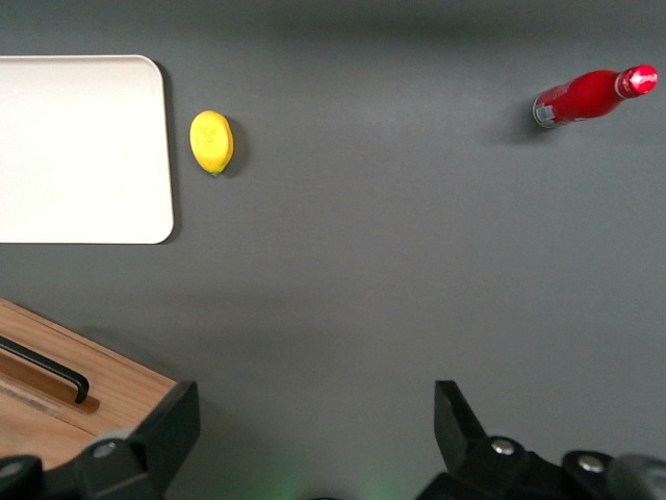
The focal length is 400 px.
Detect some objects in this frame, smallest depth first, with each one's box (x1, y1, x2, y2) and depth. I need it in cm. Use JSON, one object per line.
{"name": "red bottle", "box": [533, 65, 658, 128], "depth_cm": 43.8}
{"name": "wooden drawer box", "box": [0, 299, 175, 469], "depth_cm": 48.4}
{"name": "yellow lemon", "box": [190, 110, 233, 175], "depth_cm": 55.0}
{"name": "white tray", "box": [0, 55, 173, 244], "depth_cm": 59.8}

